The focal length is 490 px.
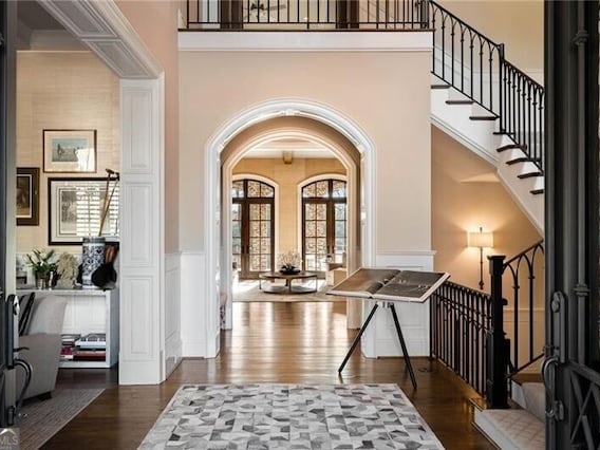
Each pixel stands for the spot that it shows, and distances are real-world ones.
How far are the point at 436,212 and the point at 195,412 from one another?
204 inches

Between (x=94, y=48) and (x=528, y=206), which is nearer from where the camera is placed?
(x=94, y=48)

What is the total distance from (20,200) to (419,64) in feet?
15.3

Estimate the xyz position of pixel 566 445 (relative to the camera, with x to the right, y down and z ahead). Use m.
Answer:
(1.09, 0.90, 2.04)

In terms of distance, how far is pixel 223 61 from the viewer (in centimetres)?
544

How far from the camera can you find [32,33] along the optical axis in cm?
503

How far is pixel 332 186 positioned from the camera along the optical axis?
13885 millimetres

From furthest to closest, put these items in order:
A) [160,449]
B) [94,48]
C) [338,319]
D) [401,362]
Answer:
[338,319]
[401,362]
[94,48]
[160,449]

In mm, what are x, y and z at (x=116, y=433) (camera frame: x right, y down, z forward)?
(-1234, 1404, 3303)

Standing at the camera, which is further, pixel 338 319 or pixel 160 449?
pixel 338 319

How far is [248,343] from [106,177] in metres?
2.55

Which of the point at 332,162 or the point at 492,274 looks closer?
the point at 492,274

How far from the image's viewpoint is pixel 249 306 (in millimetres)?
8900

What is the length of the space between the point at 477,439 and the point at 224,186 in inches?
189

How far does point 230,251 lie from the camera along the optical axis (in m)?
7.31

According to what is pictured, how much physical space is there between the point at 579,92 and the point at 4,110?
84.5 inches

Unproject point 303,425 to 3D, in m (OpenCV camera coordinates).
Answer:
(0.03, 1.39, 3.43)

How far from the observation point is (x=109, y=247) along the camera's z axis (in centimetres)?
509

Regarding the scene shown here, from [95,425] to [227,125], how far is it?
324cm

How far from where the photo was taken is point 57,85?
548cm

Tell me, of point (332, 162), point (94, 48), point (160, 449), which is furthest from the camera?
point (332, 162)

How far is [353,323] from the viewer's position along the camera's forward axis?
22.1ft

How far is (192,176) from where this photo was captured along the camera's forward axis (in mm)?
5363
